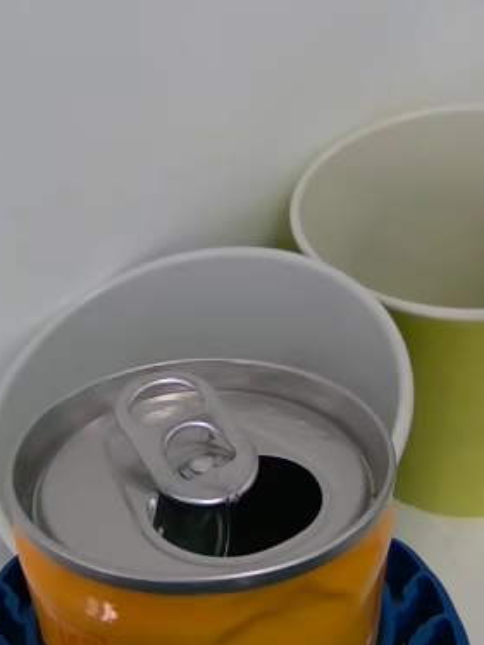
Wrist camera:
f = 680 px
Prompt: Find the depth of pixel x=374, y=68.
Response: 448 mm.

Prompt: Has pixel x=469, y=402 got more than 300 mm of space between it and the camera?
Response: Yep.

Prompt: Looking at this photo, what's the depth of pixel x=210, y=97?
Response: 382 mm.

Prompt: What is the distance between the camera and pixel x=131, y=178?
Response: 372 mm.

